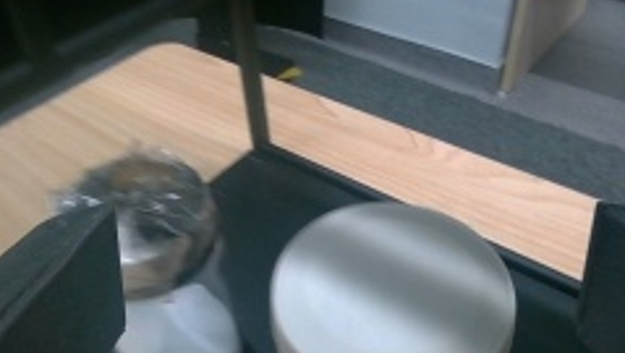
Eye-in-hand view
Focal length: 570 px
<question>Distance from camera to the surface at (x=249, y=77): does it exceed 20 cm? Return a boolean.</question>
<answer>true</answer>
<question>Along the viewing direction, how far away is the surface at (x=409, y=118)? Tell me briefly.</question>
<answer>The surface at (x=409, y=118) sits about 152.7 cm away.</answer>
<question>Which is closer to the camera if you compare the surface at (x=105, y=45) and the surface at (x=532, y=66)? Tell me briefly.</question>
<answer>The surface at (x=105, y=45), I think.</answer>
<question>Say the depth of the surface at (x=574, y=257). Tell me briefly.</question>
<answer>The camera is 33.0 cm from the surface at (x=574, y=257).</answer>
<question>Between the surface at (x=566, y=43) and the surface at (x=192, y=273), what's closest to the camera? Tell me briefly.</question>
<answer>That's the surface at (x=192, y=273).</answer>
